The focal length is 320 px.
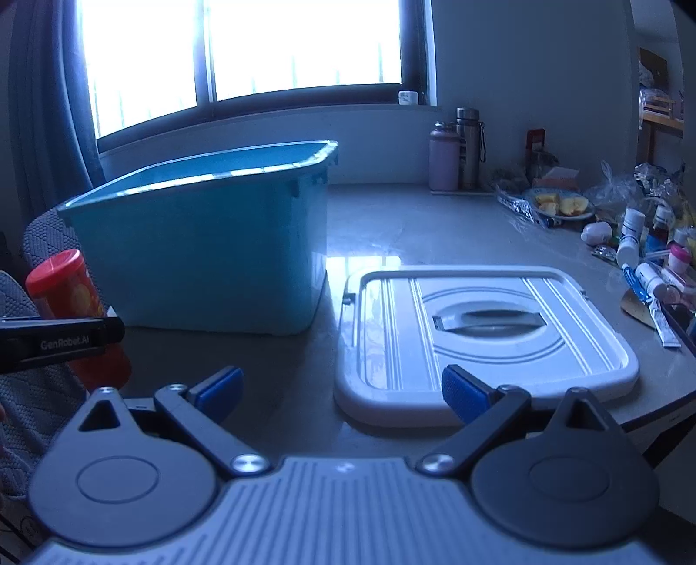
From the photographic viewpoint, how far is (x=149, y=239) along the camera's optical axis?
0.865 ft

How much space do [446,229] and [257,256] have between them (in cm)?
41.2

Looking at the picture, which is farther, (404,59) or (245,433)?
(404,59)

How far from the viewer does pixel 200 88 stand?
2.752ft

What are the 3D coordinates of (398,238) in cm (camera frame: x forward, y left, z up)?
(54.6, -9.2, 9.1)

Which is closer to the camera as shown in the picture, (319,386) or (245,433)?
(245,433)

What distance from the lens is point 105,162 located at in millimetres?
858

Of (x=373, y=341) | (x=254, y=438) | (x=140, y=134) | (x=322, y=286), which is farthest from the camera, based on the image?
(x=140, y=134)

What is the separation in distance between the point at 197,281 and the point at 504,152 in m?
0.920

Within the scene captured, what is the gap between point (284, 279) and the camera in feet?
0.946

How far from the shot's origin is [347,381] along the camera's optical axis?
9.87 inches

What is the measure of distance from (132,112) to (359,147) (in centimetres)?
91.0

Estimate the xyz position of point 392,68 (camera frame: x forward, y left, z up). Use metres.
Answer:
(0.880, -0.159, 0.740)

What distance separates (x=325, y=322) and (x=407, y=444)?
169mm

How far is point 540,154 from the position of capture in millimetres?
774

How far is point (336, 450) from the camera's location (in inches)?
8.54

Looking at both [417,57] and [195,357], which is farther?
[417,57]

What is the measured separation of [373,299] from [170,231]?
0.225 meters

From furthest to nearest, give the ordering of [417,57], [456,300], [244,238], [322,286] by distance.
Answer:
[417,57] → [322,286] → [456,300] → [244,238]

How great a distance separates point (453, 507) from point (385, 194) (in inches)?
32.17

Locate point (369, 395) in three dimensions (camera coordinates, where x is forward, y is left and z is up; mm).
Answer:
(237, -19, -79)

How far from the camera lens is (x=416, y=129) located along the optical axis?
2.704 feet

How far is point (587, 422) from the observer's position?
65 mm
